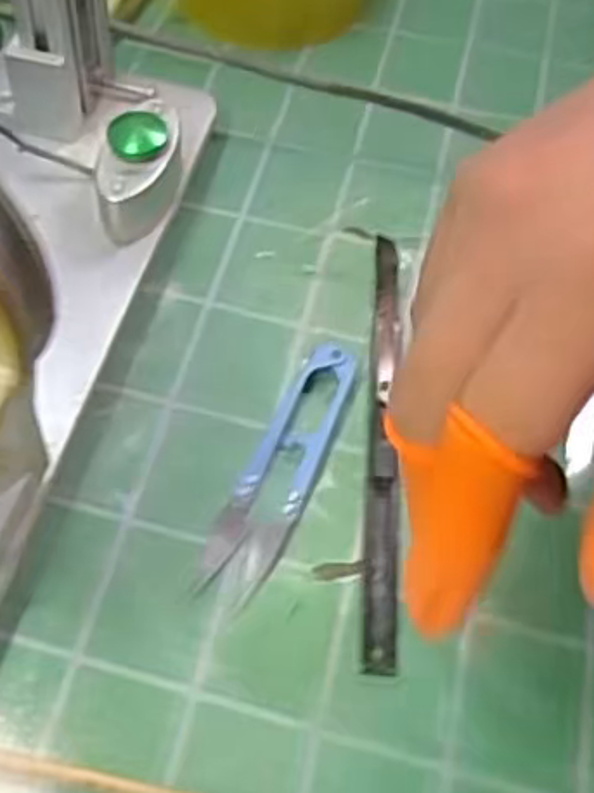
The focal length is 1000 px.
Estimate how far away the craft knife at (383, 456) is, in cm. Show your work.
Edges: (386, 237), (378, 675)
Actual span parallel to the image plane ≈ 15.8 cm
Apparent span = √((386 − 378)² + (675 − 237)²) = 438 px
Depth = focal length × actual span / apparent span = 1000 × 15.8 / 438 = 36.1 cm
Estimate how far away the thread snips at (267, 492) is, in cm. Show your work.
Edges: (350, 351), (221, 594)
Actual span parallel to the image plane ≈ 9.5 cm
Apparent span = √((350 − 221)² + (594 − 351)²) = 275 px
Depth = focal length × actual span / apparent span = 1000 × 9.5 / 275 = 34.5 cm
